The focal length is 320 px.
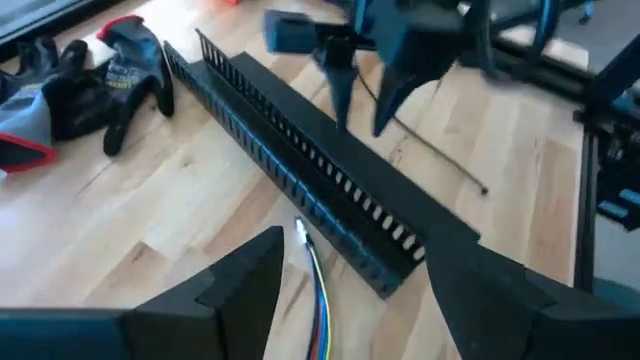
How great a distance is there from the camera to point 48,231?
1.015ft

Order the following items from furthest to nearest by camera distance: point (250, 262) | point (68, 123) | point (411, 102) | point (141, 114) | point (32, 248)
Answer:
1. point (411, 102)
2. point (141, 114)
3. point (68, 123)
4. point (32, 248)
5. point (250, 262)

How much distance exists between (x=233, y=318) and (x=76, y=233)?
33.3 centimetres

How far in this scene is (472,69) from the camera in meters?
0.534

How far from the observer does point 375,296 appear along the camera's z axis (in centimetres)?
31.5

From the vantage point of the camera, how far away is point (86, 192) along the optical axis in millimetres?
335

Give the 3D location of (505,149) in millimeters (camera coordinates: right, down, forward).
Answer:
(252, -45, 443)

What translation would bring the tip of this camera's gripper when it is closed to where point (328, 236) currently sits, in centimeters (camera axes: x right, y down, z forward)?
(-0.4, 3.6, 22.3)

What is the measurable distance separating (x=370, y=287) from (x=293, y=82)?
299 mm

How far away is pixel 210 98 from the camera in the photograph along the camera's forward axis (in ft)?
1.282

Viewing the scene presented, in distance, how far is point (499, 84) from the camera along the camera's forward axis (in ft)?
1.709

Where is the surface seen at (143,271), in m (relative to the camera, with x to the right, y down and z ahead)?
(-0.167, 0.083, 0.300)

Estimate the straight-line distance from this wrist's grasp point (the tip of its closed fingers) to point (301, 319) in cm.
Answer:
21.6

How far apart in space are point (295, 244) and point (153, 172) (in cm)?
17.8

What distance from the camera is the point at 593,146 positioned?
46.7 centimetres

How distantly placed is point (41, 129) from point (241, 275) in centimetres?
38.1

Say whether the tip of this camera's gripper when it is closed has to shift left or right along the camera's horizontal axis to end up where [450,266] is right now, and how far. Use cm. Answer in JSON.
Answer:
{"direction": "right", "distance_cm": 2.5}

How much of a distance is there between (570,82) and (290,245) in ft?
1.717

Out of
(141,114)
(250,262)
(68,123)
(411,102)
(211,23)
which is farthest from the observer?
(211,23)

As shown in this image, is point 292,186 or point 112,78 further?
point 112,78

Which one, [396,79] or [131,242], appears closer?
[396,79]

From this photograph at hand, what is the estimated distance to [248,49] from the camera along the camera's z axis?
489mm

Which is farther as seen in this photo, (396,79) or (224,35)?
(224,35)

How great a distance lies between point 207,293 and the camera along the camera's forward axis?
0.201 feet

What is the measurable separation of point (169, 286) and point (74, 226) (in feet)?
0.384

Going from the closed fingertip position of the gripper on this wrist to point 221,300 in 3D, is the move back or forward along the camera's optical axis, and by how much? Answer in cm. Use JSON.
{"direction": "back", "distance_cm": 5.1}

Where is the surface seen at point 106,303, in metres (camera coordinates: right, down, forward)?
(-0.190, 0.107, 0.282)
